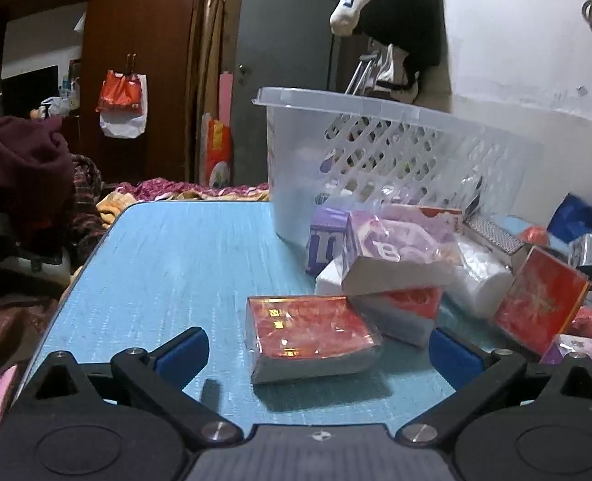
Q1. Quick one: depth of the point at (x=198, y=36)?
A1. It's about 7 feet away.

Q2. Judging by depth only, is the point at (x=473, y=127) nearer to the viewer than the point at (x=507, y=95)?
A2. Yes.

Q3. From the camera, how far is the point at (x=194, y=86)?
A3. The point at (x=194, y=86) sits about 7 feet away.

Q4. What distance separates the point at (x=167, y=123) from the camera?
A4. Looks like 7 feet.

